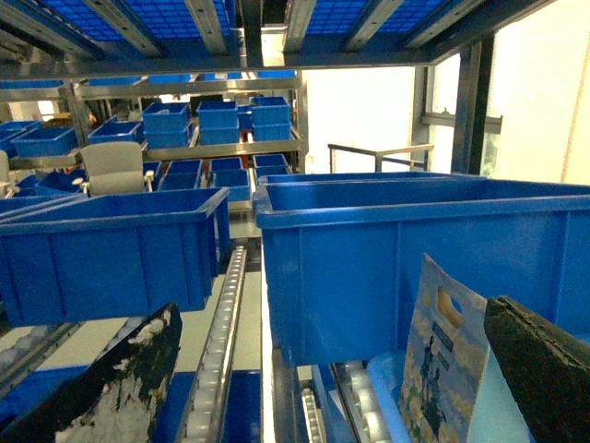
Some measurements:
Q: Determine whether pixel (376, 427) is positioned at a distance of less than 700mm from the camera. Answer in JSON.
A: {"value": true}
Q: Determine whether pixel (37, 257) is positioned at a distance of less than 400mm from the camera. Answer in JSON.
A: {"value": false}
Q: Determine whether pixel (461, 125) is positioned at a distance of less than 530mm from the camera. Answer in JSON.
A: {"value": false}
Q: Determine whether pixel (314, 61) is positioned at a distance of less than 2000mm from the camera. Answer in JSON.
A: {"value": true}
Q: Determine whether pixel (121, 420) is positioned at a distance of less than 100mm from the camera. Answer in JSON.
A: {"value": true}
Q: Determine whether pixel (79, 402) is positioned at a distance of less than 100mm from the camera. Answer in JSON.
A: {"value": true}
